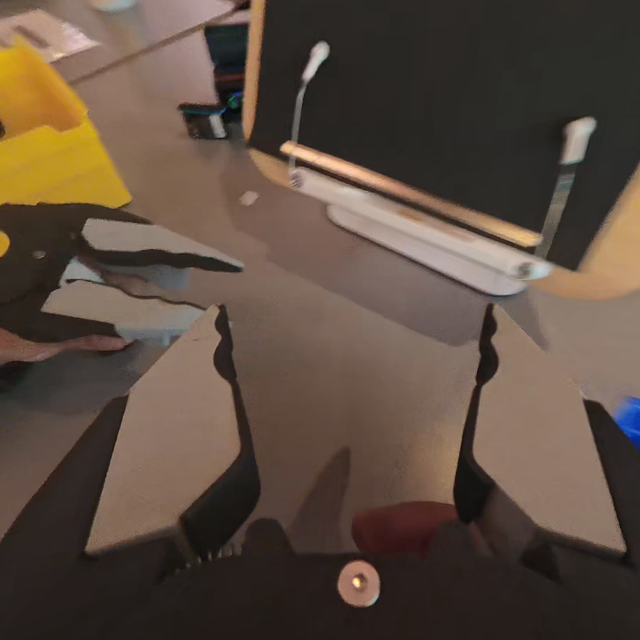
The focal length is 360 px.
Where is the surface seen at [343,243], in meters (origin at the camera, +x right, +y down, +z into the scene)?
(0.028, -0.081, 0.390)

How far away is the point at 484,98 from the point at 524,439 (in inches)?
9.62

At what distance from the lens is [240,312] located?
353 millimetres

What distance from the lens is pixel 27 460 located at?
0.295 m

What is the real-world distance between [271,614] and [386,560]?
0.055 feet

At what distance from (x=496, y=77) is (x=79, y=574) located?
0.297m

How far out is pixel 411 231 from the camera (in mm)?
270

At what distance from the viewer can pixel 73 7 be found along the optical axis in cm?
76.6

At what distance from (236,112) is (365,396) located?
43.4cm

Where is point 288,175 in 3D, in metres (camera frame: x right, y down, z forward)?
(-0.025, -0.128, 0.330)

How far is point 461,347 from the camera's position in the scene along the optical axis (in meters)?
0.311

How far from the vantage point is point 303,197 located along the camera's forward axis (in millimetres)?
434

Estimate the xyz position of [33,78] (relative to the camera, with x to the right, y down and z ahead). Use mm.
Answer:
(-335, -286, 482)

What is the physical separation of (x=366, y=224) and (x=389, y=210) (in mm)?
122

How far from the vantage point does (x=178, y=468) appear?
72 mm

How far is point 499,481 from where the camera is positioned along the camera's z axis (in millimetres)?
63

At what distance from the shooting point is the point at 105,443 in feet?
0.257
